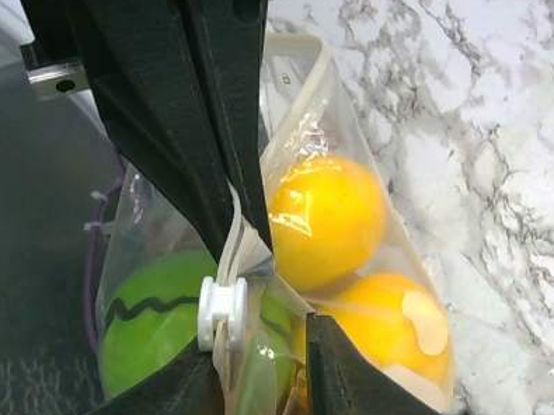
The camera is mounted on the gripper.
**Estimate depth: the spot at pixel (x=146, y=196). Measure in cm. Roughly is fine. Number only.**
24

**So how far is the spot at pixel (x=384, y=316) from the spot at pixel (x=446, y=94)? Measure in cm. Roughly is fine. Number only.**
41

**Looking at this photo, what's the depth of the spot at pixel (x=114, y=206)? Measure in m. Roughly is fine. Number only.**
0.57

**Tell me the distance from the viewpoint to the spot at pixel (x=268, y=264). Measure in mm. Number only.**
162

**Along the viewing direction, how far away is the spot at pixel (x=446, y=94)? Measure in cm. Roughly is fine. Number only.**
57

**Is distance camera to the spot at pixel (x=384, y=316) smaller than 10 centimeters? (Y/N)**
N

